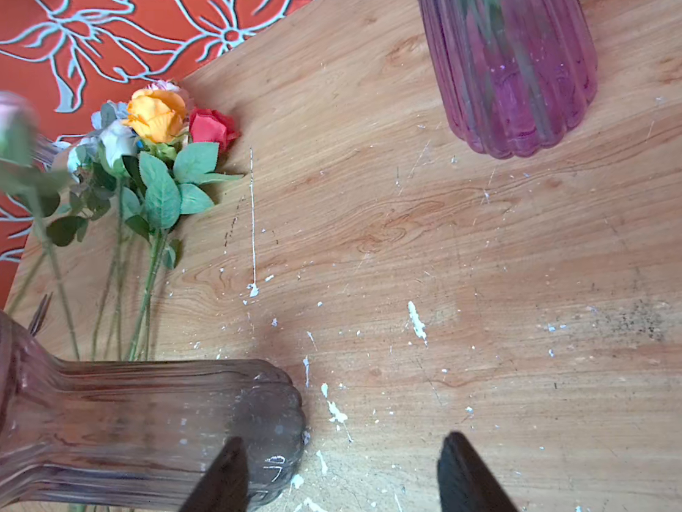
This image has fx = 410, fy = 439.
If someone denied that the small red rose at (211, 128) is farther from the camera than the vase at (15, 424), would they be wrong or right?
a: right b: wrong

b

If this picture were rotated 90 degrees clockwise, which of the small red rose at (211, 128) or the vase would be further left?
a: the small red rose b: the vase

b

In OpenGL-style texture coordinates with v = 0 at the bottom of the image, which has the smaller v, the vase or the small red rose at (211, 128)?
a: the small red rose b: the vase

b

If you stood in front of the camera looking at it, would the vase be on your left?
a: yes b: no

b

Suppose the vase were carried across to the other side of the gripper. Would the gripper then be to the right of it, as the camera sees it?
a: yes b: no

b

